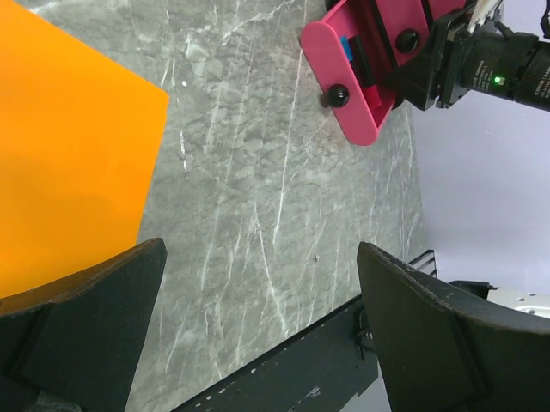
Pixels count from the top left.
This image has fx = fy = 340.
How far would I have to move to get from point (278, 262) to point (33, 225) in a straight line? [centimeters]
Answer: Roughly 22.2 centimeters.
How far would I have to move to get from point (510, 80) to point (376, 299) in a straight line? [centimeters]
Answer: Roughly 32.0 centimeters.
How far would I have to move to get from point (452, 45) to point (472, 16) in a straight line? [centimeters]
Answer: Roughly 2.8 centimeters.
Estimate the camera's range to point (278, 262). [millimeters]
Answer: Roughly 355 millimeters.
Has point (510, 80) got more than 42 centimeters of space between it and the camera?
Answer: No.
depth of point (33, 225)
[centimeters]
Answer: Roughly 19.1 centimeters.
